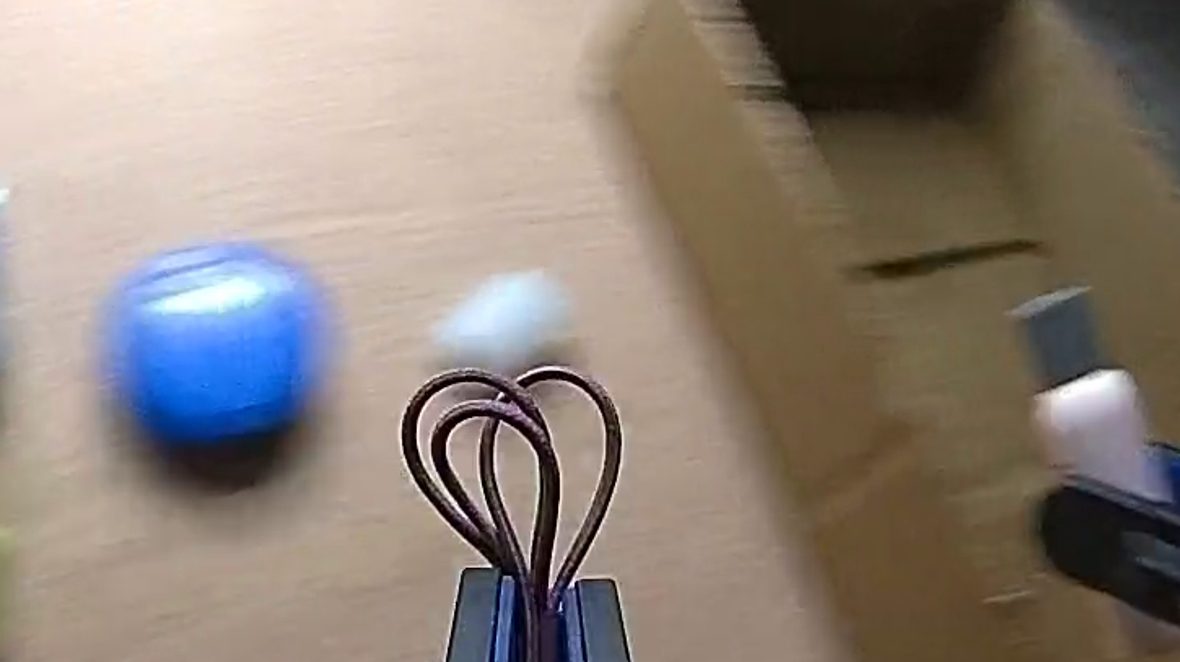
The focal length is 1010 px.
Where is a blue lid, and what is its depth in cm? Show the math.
Location: (218, 326)
Opposite edges: (112, 353), (324, 330)
Span in pixels = √((324 - 112)² + (353 - 330)²) = 213 px
Actual span ≈ 5.4 cm
Distance = focal length · actual span / span in pixels = 1010 · 5.4 / 213 = 25.6 cm
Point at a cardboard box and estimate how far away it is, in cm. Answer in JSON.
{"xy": [878, 142], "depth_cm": 36.6}
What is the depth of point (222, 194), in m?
0.271
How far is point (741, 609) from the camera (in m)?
0.258
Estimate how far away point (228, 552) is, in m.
0.225
